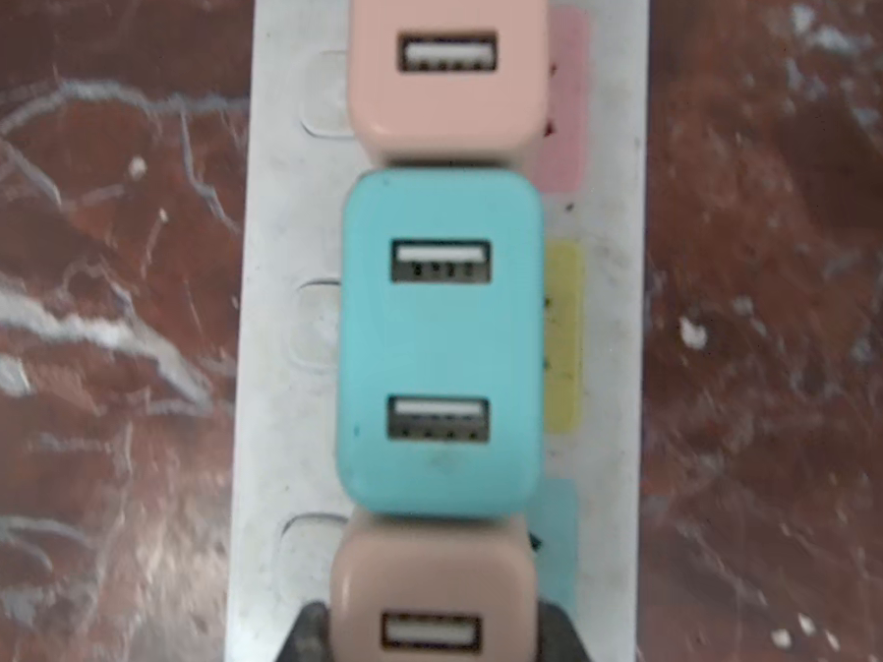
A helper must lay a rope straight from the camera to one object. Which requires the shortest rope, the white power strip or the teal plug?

The teal plug

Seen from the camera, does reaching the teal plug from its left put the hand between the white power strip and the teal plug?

No

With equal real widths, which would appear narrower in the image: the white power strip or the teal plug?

The white power strip

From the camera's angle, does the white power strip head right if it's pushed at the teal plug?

No

